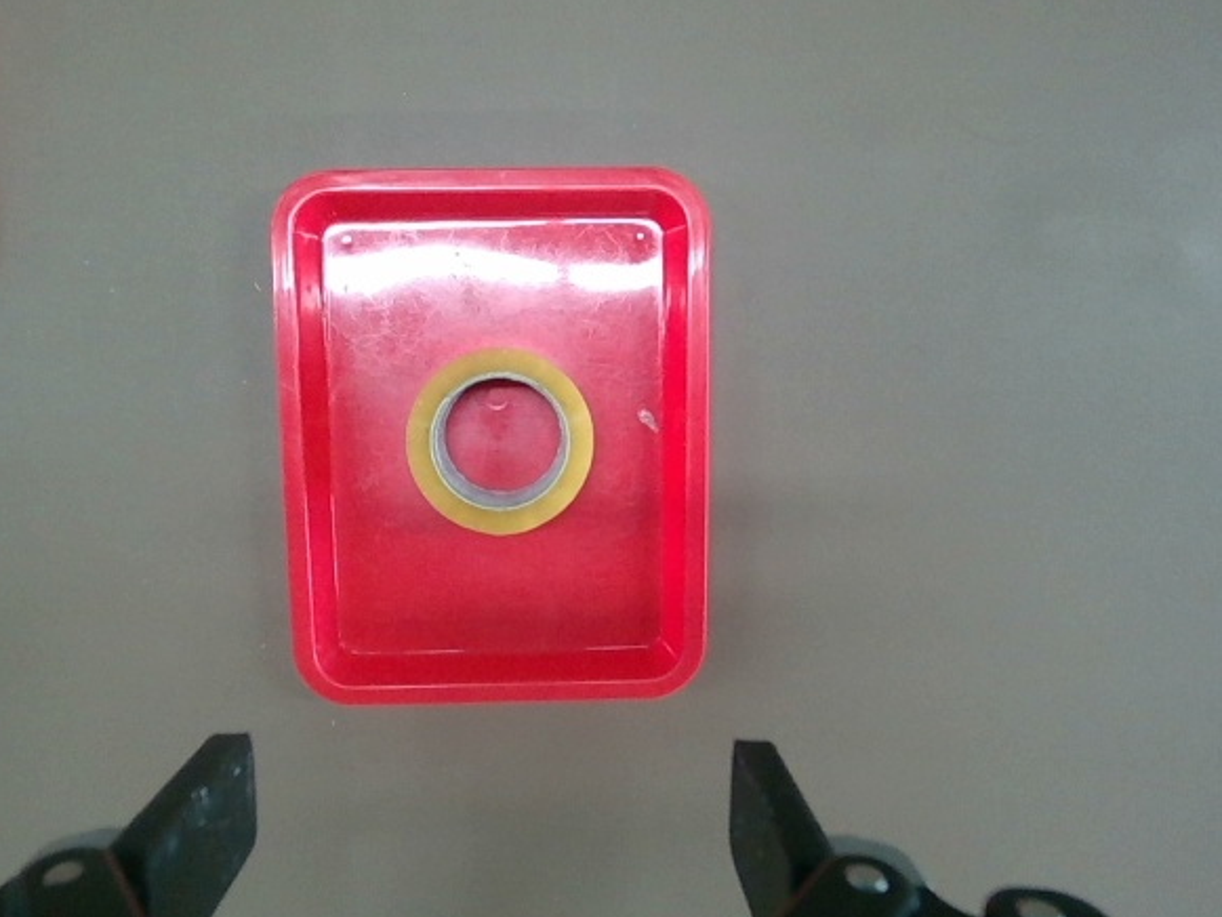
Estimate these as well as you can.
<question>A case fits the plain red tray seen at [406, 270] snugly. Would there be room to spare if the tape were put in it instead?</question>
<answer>yes</answer>
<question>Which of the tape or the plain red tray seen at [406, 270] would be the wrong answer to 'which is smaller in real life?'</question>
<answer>the plain red tray</answer>
